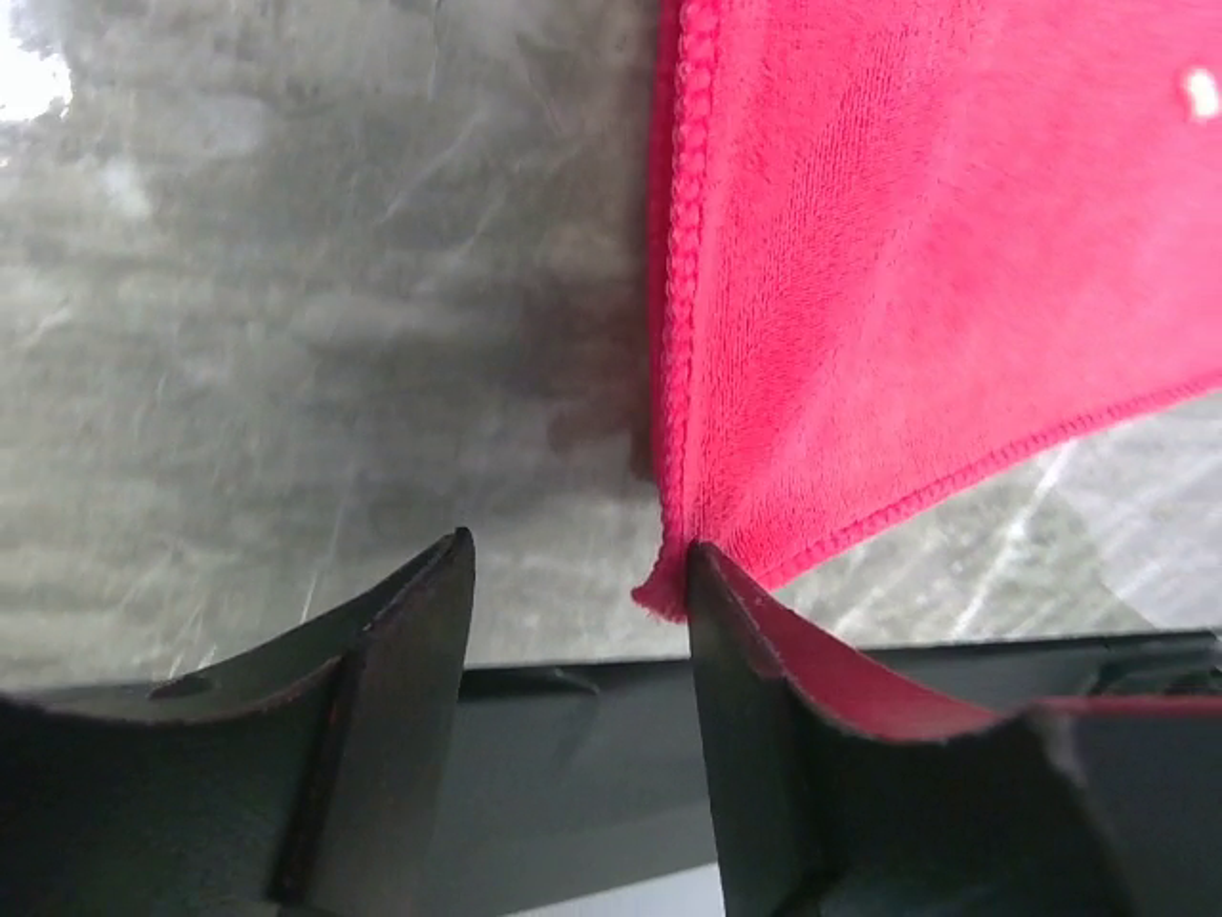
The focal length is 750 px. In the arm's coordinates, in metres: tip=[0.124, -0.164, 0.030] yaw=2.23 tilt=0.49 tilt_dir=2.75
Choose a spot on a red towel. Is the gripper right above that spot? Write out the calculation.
Red towel: pixel (936, 214)
Where the gripper would land: (538, 485)
Offset right in the picture: about 0.086 m
Offset up in the picture: about 0.052 m
Picture right, in the arm's axes = (cos(yaw), sin(yaw)) = (cos(2.23), sin(2.23)) = (-0.612, 0.790)
Picture up, in the arm's axes = (-sin(yaw), cos(yaw)) = (-0.790, -0.612)
Move = offset right * picture right + offset up * picture up = 0.086 * (-0.612, 0.790) + 0.052 * (-0.790, -0.612) = (-0.094, 0.036) m
New position = tip + move = (0.124, -0.164) + (-0.094, 0.036) = (0.030, -0.128) m
Distance to move = sqrt((-0.094)^2 + 0.036^2) = 0.101 m
Lined up (within 0.02 m)? 0.101 >= 0.02, so no
